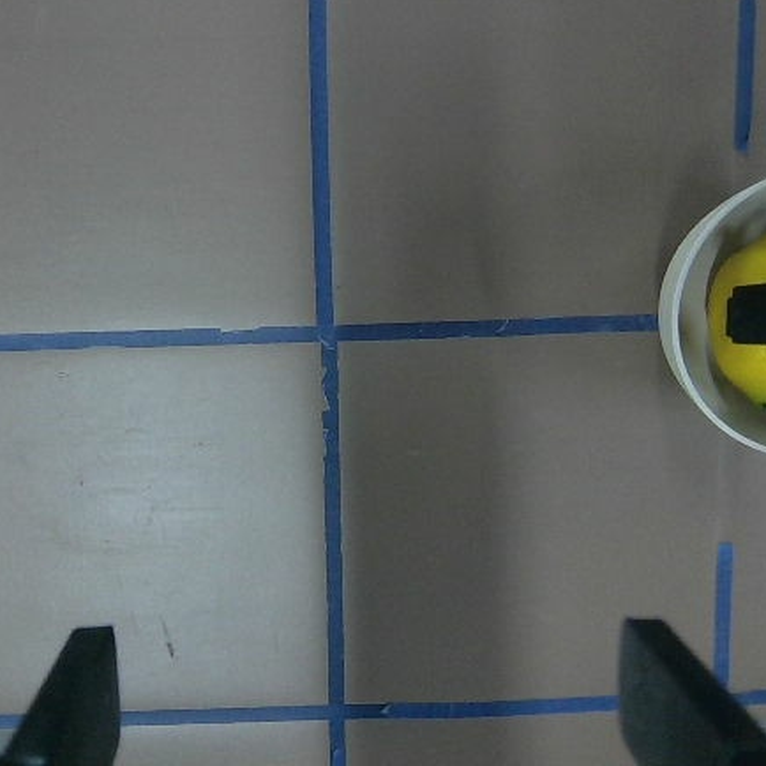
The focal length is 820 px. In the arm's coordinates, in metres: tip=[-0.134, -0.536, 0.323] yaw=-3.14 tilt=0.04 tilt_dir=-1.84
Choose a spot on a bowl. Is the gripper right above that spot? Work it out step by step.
Bowl: at (694, 378)
Where the gripper would land: (318, 400)
Error right in the image ≈ 0.209 m
Error up in the image ≈ 0.013 m
Image right, in the arm's axes = (cos(yaw), sin(yaw)) = (cos(-3.14), sin(-3.14)) = (-1.000, -0.002)
Image up, in the arm's axes = (-sin(yaw), cos(yaw)) = (0.002, -1.000)
Move = error right × image right + error up × image up = 0.209 × (-1.000, -0.002) + 0.013 × (0.002, -1.000) = (-0.209, -0.013) m
Goal = tip + move = (-0.134, -0.536) + (-0.209, -0.013) = (-0.343, -0.549) m
Distance to move = √((-0.209)² + (-0.013)²) = 0.209 m
Lined up (within 0.02 m)? 0.209 ≥ 0.02, so no
